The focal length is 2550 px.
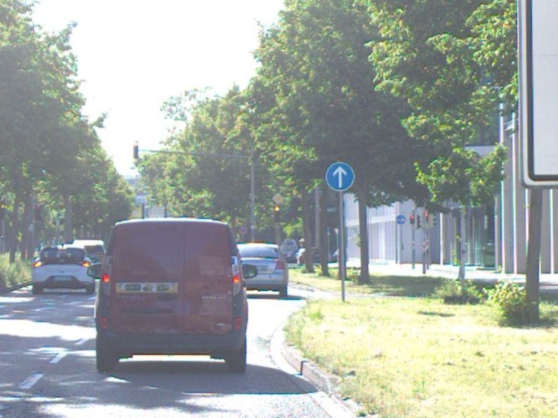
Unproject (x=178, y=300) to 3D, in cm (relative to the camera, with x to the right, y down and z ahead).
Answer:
(-112, 102, 2838)

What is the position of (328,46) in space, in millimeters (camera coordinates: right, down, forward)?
(1557, -5029, 79642)

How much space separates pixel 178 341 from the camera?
28.3 metres

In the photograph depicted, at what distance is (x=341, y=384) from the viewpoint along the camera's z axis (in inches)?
1021

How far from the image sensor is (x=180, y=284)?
93.1 ft

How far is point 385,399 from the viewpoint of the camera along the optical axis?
896 inches

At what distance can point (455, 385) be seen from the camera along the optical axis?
24.2 m

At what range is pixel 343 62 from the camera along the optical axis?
79.6 metres

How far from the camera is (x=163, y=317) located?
28.3m

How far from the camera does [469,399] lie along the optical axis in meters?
22.4

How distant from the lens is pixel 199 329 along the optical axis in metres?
28.3
